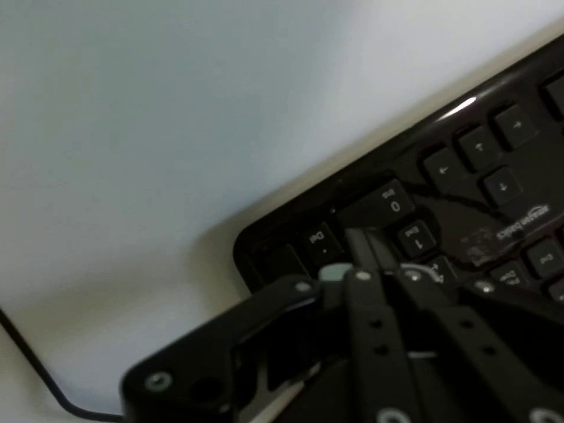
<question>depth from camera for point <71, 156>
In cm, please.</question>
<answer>I'd estimate 20.6 cm.</answer>
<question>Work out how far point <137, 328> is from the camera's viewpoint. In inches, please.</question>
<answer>Somewhere near 8.4 in.</answer>
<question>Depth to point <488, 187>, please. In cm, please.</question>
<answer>19.5 cm, roughly.</answer>
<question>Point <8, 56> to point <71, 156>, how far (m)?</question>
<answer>It comes to 0.053 m.</answer>
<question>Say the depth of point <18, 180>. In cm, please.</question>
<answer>That's 20.6 cm.</answer>
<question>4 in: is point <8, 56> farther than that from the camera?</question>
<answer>yes</answer>
